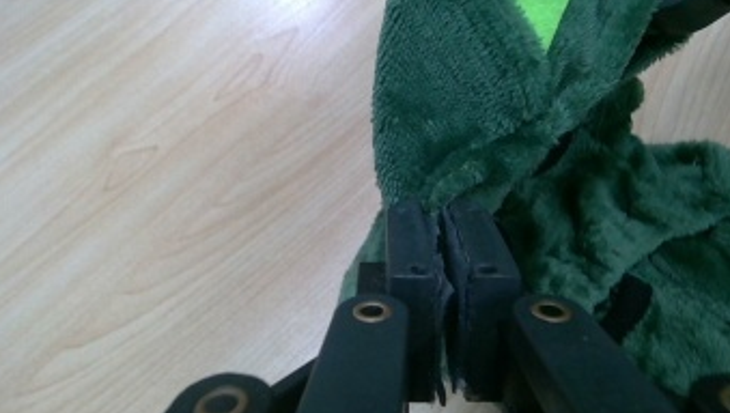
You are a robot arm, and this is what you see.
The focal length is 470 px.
point x=515, y=115 z-depth ... 0.097 meters
distance camera to point x=541, y=198 ... 0.179 meters
point x=668, y=173 camera range ... 0.178 meters
